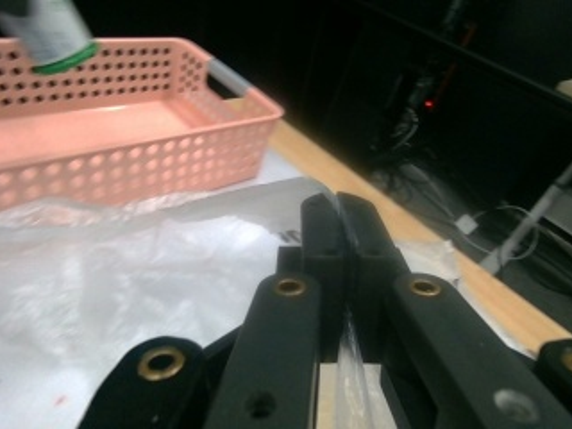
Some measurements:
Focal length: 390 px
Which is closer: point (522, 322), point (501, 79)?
Point (522, 322)
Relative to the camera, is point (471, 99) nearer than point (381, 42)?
No
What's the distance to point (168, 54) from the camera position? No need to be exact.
501 mm
